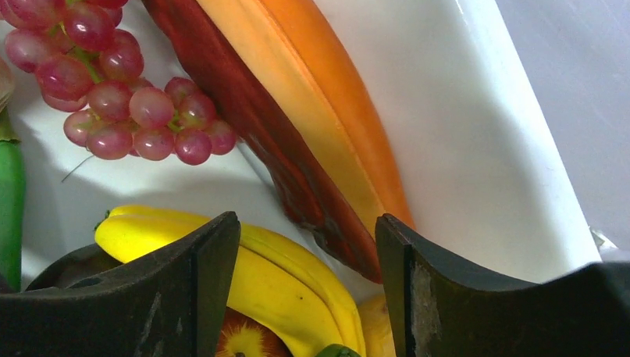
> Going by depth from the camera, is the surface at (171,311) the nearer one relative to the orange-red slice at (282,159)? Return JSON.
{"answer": true}
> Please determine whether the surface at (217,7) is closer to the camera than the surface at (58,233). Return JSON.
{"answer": true}
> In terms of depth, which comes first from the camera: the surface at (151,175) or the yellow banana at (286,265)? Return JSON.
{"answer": "yellow banana at (286,265)"}
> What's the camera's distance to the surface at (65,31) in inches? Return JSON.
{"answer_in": 5.4}
